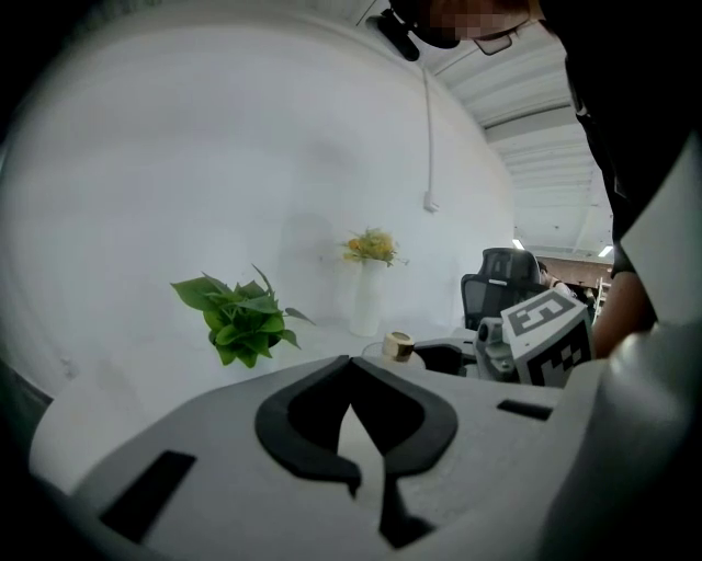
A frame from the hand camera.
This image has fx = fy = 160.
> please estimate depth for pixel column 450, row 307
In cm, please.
98.9 cm
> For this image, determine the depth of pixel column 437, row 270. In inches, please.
34.4 in
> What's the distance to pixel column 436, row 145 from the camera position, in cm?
78.9 cm
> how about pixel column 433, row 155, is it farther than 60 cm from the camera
Yes
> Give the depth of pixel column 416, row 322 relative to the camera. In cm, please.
76.3 cm
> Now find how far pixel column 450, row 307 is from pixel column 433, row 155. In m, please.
0.960 m
